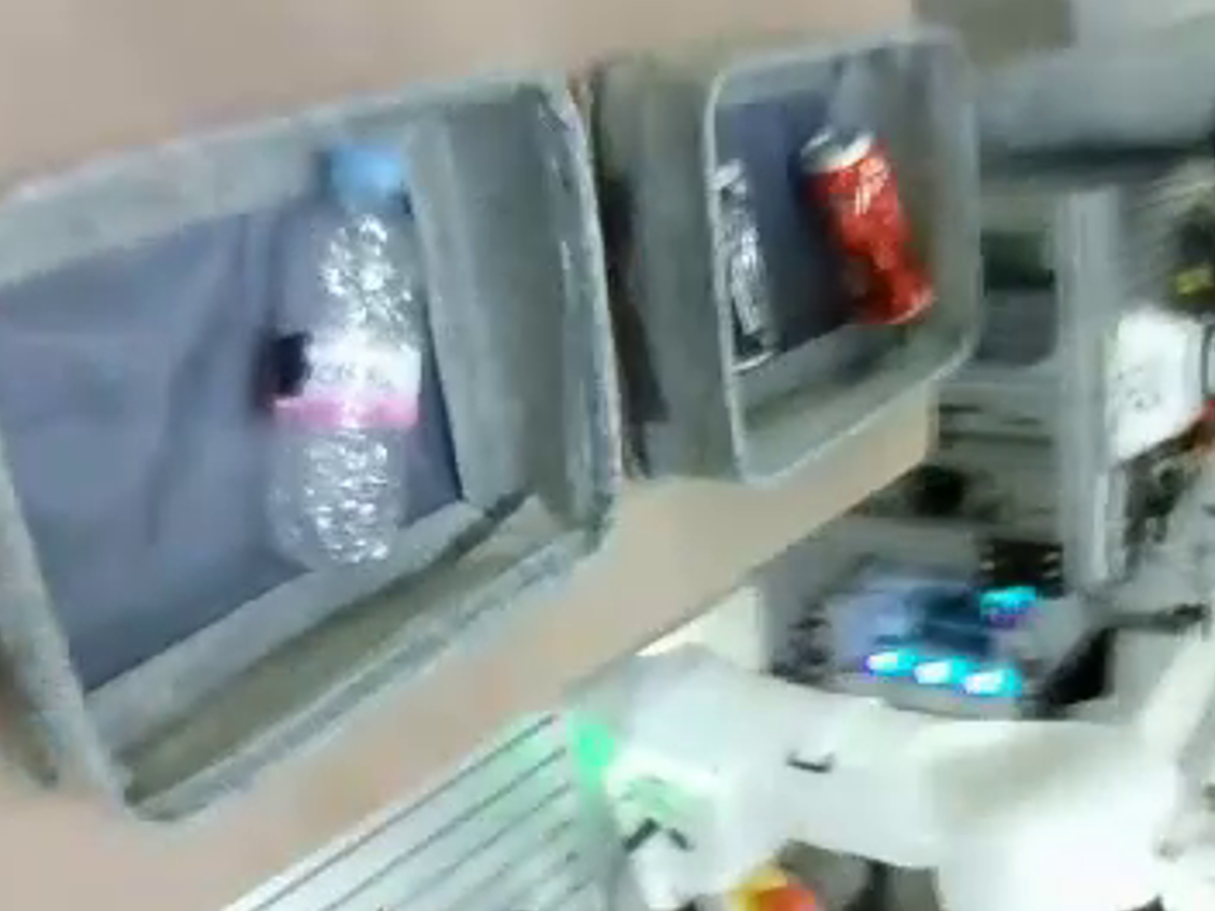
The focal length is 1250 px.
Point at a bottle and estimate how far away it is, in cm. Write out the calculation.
Location: (350, 274)
Opposite edges: (276, 352), (418, 359)
Size in pixels = √((418 - 276)² + (359 - 352)²) = 142 px
Physical size ≈ 5.7 cm
Depth = focal length × physical size / size in pixels = 1250 × 5.7 / 142 = 50.2 cm
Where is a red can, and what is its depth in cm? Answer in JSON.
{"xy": [850, 170], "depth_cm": 73.6}
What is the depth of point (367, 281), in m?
0.471
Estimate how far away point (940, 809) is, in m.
0.818
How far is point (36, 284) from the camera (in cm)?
39.3
